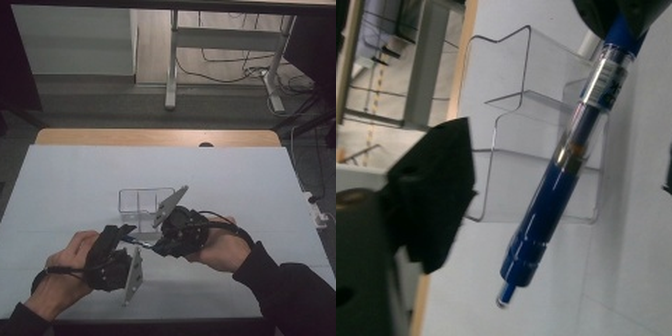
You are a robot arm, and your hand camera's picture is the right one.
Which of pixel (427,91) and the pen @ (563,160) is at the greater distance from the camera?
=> pixel (427,91)
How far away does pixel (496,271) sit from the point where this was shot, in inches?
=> 13.6 inches
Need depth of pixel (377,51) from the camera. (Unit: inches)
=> 122.4 inches
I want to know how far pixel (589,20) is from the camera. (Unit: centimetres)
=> 10.7 centimetres
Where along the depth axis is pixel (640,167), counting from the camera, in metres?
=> 0.206 metres
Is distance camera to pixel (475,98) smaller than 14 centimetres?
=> nope
